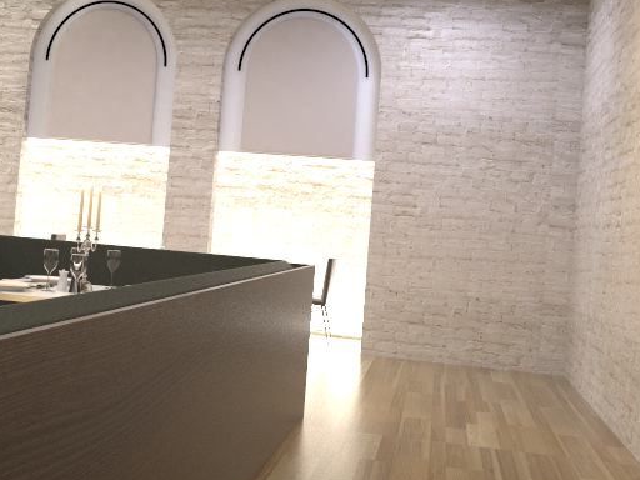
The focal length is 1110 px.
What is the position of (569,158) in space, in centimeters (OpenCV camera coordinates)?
(240, -80, 1097)

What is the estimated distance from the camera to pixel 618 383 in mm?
7845

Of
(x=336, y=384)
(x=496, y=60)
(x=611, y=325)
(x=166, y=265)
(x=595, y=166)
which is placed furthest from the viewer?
(x=496, y=60)

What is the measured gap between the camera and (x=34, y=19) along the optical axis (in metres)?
11.6

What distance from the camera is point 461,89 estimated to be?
11.1m

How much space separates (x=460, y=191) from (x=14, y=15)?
507 centimetres

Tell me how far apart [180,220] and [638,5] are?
5.21 metres

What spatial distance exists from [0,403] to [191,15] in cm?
968

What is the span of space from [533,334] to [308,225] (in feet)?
9.76

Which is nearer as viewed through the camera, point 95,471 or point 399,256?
point 95,471

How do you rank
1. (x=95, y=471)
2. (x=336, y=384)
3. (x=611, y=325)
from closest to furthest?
(x=95, y=471), (x=611, y=325), (x=336, y=384)

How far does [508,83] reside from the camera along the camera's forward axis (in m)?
11.0

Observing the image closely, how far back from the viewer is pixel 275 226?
12.8 m

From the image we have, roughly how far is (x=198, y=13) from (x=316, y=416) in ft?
17.9

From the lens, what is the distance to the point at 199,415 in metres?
3.94

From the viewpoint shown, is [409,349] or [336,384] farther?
[409,349]

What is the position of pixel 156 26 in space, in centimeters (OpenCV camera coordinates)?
(-172, -226, 1153)

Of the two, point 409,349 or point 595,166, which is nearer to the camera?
point 595,166

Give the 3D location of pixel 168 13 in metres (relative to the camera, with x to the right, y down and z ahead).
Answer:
(-1.58, -2.37, 11.39)

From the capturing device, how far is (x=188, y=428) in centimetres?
377

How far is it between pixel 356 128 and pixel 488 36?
1.57 metres

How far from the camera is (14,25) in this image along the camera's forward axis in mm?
11574

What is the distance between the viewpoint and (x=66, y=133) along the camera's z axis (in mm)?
11597
